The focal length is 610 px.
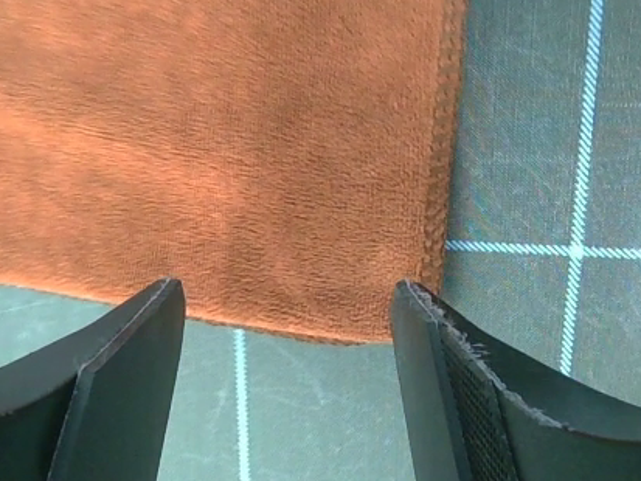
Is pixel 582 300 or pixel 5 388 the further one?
pixel 582 300

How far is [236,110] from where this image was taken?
0.622 feet

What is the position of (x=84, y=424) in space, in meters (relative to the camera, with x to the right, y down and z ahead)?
(-0.032, 0.025, 0.080)

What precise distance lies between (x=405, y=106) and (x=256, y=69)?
0.155ft

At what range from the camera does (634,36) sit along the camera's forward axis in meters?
0.161

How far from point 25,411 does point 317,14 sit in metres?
0.145

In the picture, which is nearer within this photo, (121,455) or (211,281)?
(121,455)

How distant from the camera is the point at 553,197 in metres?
0.175

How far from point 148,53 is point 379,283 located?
10.4cm

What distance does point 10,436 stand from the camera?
0.197 ft

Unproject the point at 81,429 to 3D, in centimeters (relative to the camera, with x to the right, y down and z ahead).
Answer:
(-3.2, 2.5, 7.9)

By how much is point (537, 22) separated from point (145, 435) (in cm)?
14.3

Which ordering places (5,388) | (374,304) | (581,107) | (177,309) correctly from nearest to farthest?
1. (5,388)
2. (177,309)
3. (581,107)
4. (374,304)

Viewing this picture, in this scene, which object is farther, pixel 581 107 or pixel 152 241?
pixel 152 241

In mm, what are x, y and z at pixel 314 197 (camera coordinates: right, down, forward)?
(-2, -13, 190)

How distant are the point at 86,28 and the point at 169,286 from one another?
0.110m

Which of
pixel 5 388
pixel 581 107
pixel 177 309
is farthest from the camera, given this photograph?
pixel 581 107

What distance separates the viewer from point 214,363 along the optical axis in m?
0.214

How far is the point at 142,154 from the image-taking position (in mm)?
201

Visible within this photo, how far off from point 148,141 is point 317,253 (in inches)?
2.66

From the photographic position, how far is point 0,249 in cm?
22.2

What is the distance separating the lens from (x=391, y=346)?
0.197 metres

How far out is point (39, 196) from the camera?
0.215 m
